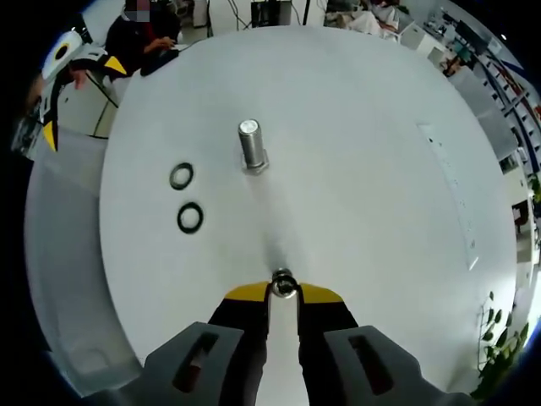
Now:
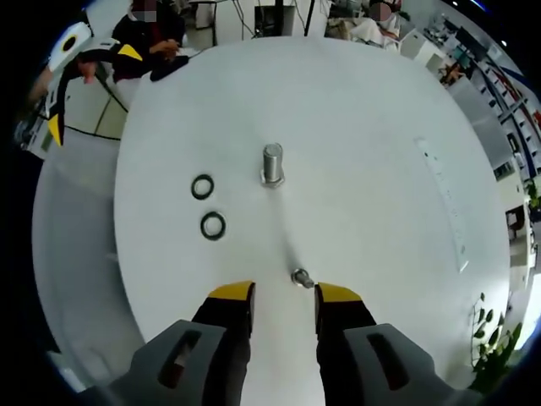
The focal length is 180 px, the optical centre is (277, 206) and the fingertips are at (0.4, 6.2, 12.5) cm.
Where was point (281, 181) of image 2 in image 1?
[263, 166]
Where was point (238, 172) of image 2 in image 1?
[220, 159]
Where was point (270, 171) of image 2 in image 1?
[250, 153]
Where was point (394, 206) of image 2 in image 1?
[396, 195]
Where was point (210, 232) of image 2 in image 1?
[186, 225]
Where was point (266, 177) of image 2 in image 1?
[247, 161]
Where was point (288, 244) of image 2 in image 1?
[271, 236]
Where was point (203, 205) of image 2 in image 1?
[181, 195]
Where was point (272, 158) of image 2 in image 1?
[249, 136]
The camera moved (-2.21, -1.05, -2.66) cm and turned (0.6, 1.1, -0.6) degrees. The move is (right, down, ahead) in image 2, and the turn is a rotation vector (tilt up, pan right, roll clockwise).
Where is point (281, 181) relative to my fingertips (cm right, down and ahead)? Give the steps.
Match in image 1: (263, 166)
Lens distortion: small
Corrected for the turn = (263, 166) rotated by (-0.6, -1.1, 0.6) degrees = (260, 168)
Parallax in x = 260 - 281 = -21 px
Pixels from centre = 260 - 277 = -17 px
Depth = (focal length × move right - pixels from centre × move ahead) / parallax = (180 × (-2.21) - (-17) × (-2.66)) / (-21) = (-397.8 - 45.22) / (-21) = -443.02 / (-21) = 21.1 cm
Right of the camera = (x - centre x) × depth / focal length = (281 - 277) × 21.1 / 180 = 0.5 cm
Down from the camera = (y - centre y) × depth / focal length = (181 - 206) × 21.1 / 180 = -2.9 cm
From the fingertips = (right, down, depth) - fingertips = (0.5, -2.9, 21.1) - (0.4, 6.2, 12.5) = (0.1, -9.1, 8.6) cm
Between the fingers? no
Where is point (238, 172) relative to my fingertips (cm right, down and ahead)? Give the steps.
Match in image 1: (220, 159)
Lens distortion: too large to triangulate
Estimated depth ≈ 22.8 cm
Right of the camera = (x - centre x) × depth / focal length = (238 - 277) × 22.8 / 180 = -4.9 cm
Down from the camera = (y - centre y) × depth / focal length = (172 - 206) × 22.8 / 180 = -4.3 cm
From the fingertips = (right, down, depth) - fingertips = (-4.9, -4.3, 22.8) - (0.4, 6.2, 12.5) = (-5.3, -10.5, 10.3) cm
Between the fingers? no
